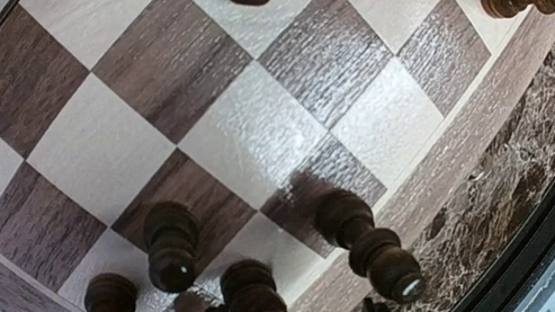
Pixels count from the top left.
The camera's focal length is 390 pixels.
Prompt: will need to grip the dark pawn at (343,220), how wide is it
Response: 13 mm

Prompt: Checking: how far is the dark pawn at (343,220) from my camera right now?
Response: 104 mm

